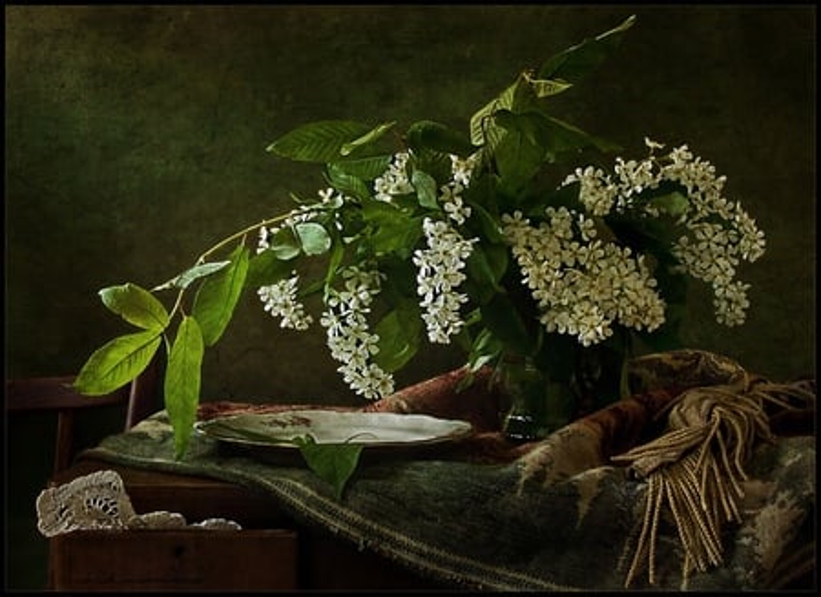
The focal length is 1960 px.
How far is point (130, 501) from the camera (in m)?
1.601
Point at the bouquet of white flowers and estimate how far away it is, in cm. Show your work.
Position in the image: (455, 249)
Edges: (115, 309), (739, 205)
Span in pixels = sqrt((739 - 115)**2 + (309 - 205)**2) = 633 px
True span ~ 55.9 cm
Distance = focal length * true span / span in pixels = 1960 * 55.9 / 633 = 173.1 cm
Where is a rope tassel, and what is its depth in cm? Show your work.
Position in the image: (697, 471)
Edges: (652, 583), (745, 375)
Span in pixels = sqrt((745 - 652)**2 + (583 - 375)**2) = 228 px
True span ~ 18.5 cm
Distance = focal length * true span / span in pixels = 1960 * 18.5 / 228 = 159.0 cm
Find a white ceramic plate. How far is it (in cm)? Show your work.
Position in the image: (332, 428)
Edges: (197, 428), (471, 428)
Span in pixels = 471 - 197 = 274 px
True span ~ 24.5 cm
Distance = focal length * true span / span in pixels = 1960 * 24.5 / 274 = 175.3 cm
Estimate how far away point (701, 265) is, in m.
1.765
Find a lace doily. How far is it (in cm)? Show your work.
Position in the image: (104, 508)
Edges: (37, 501), (239, 526)
Span in pixels = sqrt((239 - 37)**2 + (526 - 501)**2) = 204 px
True span ~ 16.4 cm
Distance = focal length * true span / span in pixels = 1960 * 16.4 / 204 = 157.6 cm
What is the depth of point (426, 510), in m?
1.543
